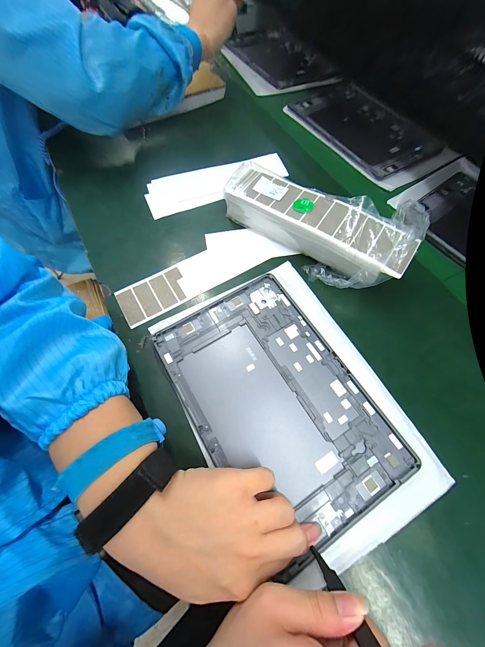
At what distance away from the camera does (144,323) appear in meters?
0.307

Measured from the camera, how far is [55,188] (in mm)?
548

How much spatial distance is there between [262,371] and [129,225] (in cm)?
29.2

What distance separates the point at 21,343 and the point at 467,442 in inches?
16.18

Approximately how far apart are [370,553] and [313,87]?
742 mm

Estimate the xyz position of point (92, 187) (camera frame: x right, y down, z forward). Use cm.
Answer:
(-24.4, -22.2, 41.5)

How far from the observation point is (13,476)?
0.598 ft

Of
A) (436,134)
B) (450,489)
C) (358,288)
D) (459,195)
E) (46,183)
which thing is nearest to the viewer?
(450,489)

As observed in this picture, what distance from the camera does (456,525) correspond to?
22.6 centimetres

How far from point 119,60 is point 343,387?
48.3 cm

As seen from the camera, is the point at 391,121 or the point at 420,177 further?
the point at 391,121

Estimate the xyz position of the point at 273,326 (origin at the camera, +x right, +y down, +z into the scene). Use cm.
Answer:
(3.7, 0.4, 30.0)

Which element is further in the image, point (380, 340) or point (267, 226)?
point (267, 226)

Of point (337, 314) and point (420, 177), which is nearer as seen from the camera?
point (337, 314)

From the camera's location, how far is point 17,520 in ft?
0.545

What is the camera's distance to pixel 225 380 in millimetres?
278

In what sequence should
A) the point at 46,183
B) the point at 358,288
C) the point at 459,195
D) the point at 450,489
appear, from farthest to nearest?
the point at 46,183 > the point at 459,195 > the point at 358,288 > the point at 450,489

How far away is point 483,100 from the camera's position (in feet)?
1.527

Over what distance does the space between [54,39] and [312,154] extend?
0.373 metres

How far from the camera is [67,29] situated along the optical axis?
0.982 ft

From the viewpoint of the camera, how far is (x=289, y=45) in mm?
603

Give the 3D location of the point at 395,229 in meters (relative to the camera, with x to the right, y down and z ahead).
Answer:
(0.175, -0.107, 0.291)

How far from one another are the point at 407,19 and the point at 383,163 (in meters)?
0.360
